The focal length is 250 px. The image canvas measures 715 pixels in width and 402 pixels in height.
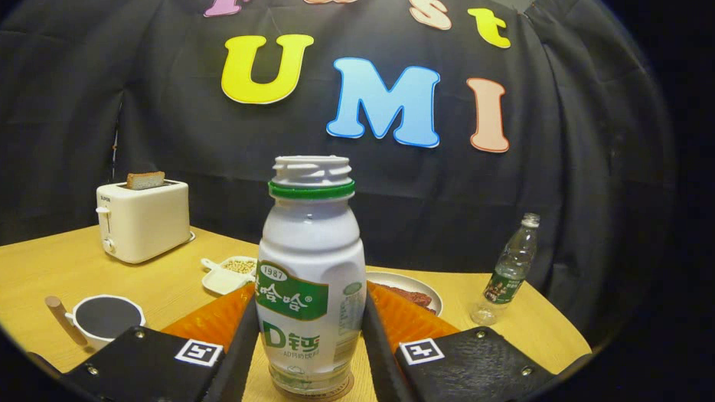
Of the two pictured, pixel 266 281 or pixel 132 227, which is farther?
pixel 132 227

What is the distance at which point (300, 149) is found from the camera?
752mm

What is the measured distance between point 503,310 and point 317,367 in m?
0.40

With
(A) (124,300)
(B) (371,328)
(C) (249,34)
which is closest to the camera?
(B) (371,328)

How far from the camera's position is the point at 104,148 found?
0.69m

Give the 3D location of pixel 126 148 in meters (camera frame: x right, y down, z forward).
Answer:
(-1.005, -0.256, 0.733)

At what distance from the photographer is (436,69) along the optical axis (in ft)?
2.42

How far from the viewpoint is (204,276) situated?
15.40 inches

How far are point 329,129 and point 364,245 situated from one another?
1.433 feet

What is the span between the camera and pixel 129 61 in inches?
25.57

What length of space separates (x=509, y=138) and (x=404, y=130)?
1.358 ft

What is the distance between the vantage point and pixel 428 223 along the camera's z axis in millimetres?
796

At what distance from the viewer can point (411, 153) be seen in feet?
2.51

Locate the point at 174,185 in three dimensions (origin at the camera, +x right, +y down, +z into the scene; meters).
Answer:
(-0.433, -0.037, 0.485)

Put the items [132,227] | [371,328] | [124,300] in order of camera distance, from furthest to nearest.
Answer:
1. [132,227]
2. [124,300]
3. [371,328]

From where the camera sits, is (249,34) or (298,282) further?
(249,34)

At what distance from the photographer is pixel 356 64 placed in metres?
0.72

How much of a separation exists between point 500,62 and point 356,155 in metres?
0.76

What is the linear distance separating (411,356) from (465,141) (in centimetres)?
82.7

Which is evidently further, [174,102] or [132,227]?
[174,102]

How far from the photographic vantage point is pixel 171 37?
66.9cm

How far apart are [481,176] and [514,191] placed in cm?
16.6

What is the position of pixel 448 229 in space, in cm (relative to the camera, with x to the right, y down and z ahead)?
(30.9, 11.0, 80.1)
